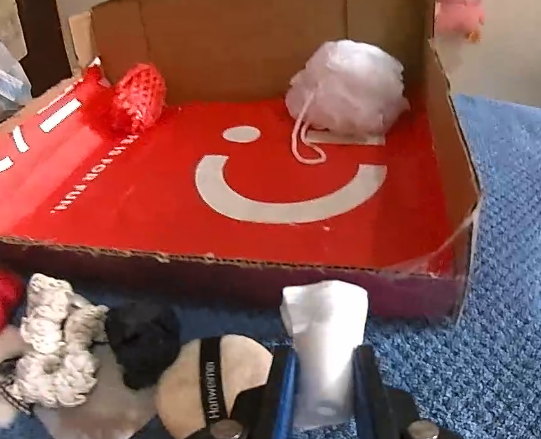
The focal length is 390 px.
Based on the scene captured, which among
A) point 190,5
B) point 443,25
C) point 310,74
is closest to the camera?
point 310,74

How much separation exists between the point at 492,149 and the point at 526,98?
40.01 inches

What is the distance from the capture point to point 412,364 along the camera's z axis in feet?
0.48

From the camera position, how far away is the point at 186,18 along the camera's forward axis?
34.5 cm

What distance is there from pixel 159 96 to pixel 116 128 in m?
0.05

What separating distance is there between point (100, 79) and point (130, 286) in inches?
12.30

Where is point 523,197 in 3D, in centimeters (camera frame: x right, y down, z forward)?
(17.0, -1.9, 22.5)

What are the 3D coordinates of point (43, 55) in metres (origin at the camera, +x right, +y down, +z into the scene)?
(-0.865, -0.628, 1.197)

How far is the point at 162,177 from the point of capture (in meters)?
0.28

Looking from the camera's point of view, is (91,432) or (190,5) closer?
(91,432)

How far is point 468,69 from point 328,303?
116.9 centimetres

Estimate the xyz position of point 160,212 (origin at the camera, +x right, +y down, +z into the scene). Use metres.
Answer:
(-0.072, -0.005, 0.246)

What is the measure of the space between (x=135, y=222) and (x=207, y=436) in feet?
0.62

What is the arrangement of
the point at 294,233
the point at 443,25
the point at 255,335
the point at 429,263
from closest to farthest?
the point at 429,263, the point at 255,335, the point at 294,233, the point at 443,25

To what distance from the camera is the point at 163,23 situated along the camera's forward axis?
35.3cm

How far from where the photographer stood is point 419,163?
0.795 ft

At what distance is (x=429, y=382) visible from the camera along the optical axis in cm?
13.8

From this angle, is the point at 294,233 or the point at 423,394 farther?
the point at 294,233

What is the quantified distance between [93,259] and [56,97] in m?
0.26

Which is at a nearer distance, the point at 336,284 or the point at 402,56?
the point at 336,284

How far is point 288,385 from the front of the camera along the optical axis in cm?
9.0

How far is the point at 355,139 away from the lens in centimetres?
30.0

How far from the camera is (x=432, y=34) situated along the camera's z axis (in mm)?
272
